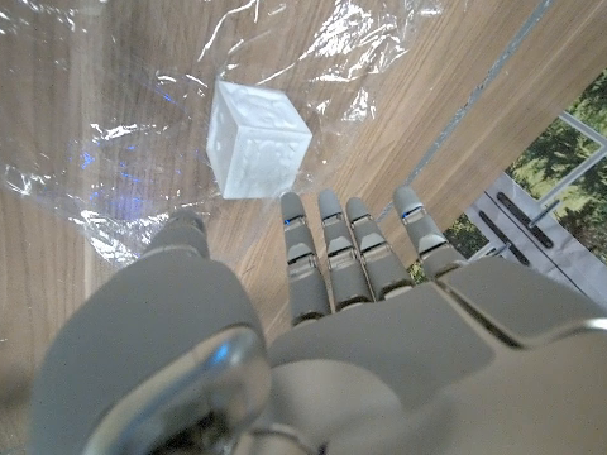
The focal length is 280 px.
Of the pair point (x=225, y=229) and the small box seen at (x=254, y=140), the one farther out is point (x=225, y=229).
